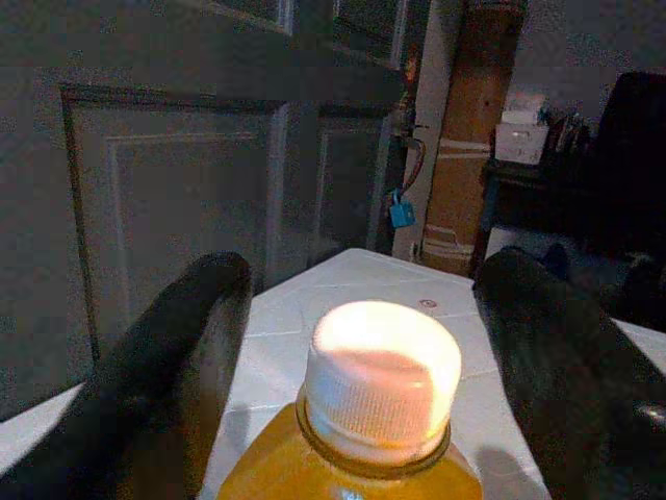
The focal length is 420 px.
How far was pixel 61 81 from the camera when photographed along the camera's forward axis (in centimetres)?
28.4

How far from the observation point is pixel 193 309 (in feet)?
0.23

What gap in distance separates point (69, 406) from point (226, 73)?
41.0cm

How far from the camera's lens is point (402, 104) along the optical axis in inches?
32.18

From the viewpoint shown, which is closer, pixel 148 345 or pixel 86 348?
pixel 148 345

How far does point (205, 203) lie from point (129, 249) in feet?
0.31

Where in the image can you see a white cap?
(385, 376)

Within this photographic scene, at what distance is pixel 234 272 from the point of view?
0.09 metres

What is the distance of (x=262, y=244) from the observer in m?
0.54

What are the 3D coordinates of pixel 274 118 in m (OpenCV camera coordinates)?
(-0.068, -0.149, 0.501)

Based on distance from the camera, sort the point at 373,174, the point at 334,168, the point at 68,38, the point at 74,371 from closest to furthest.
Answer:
1. the point at 68,38
2. the point at 74,371
3. the point at 334,168
4. the point at 373,174

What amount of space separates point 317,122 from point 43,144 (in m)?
0.35

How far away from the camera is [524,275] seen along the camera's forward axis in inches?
3.40

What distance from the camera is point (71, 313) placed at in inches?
13.08

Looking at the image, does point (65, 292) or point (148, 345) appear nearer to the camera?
point (148, 345)

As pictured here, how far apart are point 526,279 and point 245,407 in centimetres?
29.6

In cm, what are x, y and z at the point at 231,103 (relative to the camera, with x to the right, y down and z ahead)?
(-10.2, -14.3, 43.1)

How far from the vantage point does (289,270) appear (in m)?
0.60
